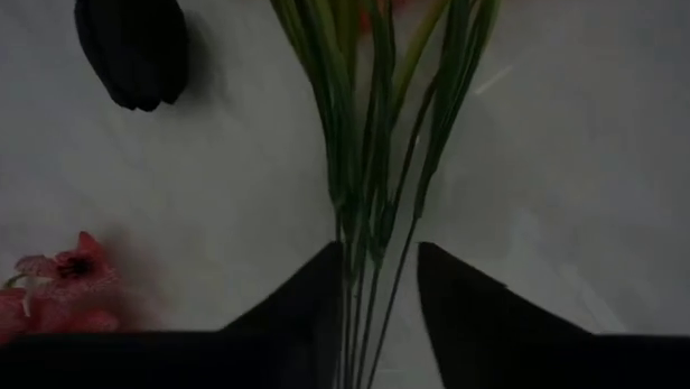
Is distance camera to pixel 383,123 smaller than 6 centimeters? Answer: no
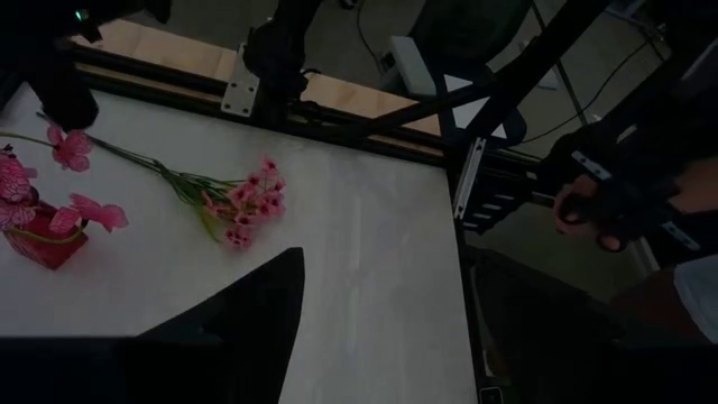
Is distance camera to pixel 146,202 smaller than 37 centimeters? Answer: no
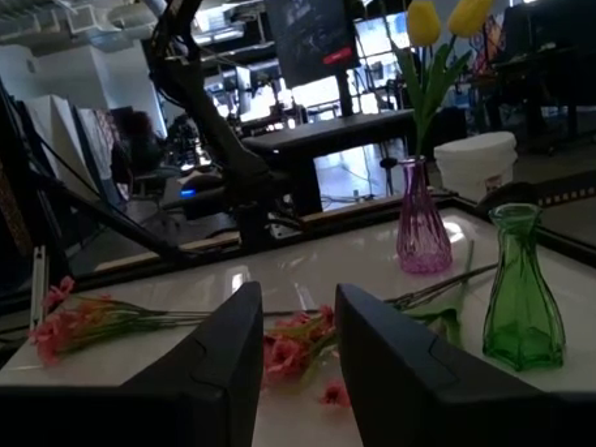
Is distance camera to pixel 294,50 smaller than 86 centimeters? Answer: no
